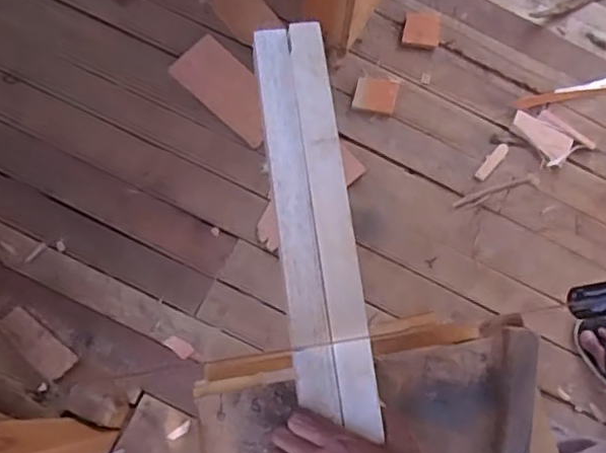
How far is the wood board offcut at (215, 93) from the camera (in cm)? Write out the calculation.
Edge pixels: (176, 60), (263, 139)
Physical size ≈ 23.6 cm
Size in pixels = √((263 − 176)² + (139 − 60)²) = 118 px
Focal length ≈ 630 px
Distance = focal length × physical size / size in pixels = 630 × 23.6 / 118 = 126.0 cm
